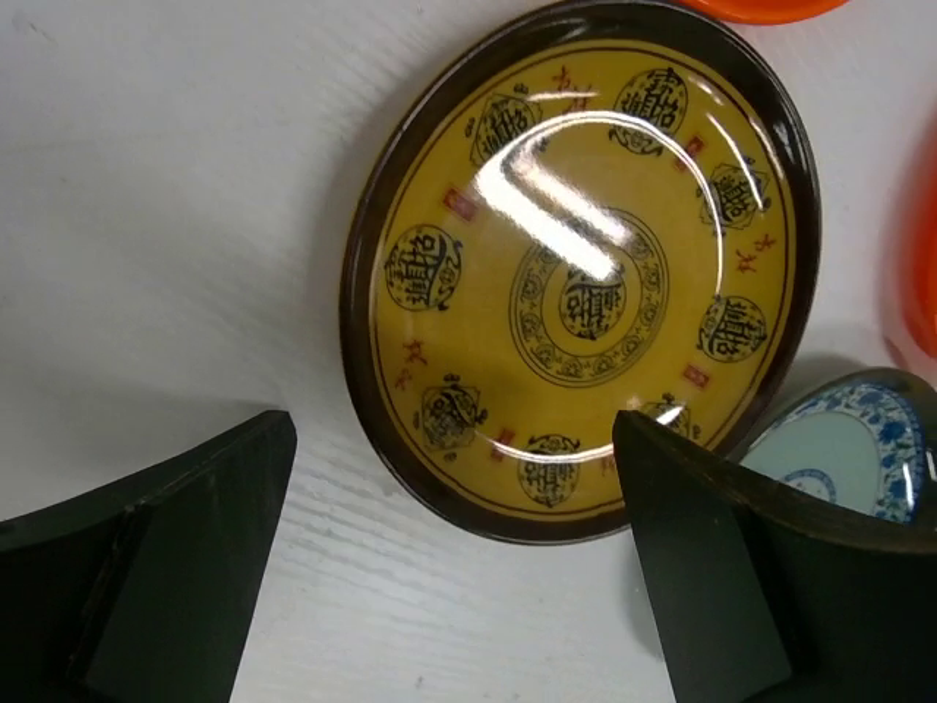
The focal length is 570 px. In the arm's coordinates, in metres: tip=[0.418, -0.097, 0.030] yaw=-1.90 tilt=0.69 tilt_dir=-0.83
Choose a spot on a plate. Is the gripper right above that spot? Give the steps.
Plate: at (583, 242)
Going straight down, the gripper lands at: (434, 404)
Error right in the image ≈ 0.046 m
Error up in the image ≈ 0.043 m
Image right, in the arm's axes = (cos(yaw), sin(yaw)) = (cos(-1.90), sin(-1.90)) = (-0.323, -0.946)
Image up, in the arm's axes = (-sin(yaw), cos(yaw)) = (0.946, -0.323)
Move = error right × image right + error up × image up = 0.046 × (-0.323, -0.946) + 0.043 × (0.946, -0.323) = (0.026, -0.057) m
New position = tip + move = (0.418, -0.097) + (0.026, -0.057) = (0.444, -0.154) m
Distance to move = √(0.026² + (-0.057)²) = 0.063 m
Lined up (within 0.02 m)? 0.063 ≥ 0.02, so no
